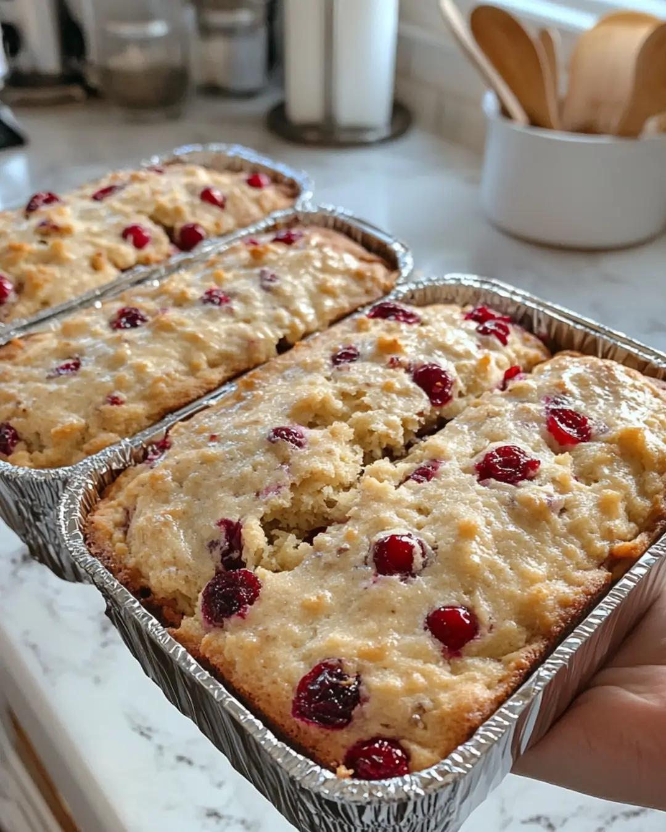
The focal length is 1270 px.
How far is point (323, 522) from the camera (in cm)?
39.3
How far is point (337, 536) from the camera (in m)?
0.38
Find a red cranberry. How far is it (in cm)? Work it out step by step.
Position in the image: (327, 696)
Edge pixels: (304, 721), (346, 673)
Size in the image = sqrt((346 - 304)^2 + (721 - 673)^2) = 64 px
True size: about 1.7 cm
Depth = focal length * true size / size in the image = 1270 * 1.7 / 64 = 33.7 cm
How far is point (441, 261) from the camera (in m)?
0.57
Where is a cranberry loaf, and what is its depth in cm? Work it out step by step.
Position in the image: (345, 530)
Edge pixels: (261, 709), (453, 309)
Size in the image = sqrt((453 - 261)^2 + (709 - 309)^2) = 444 px
True size: about 13.3 cm
Depth = focal length * true size / size in the image = 1270 * 13.3 / 444 = 38.0 cm
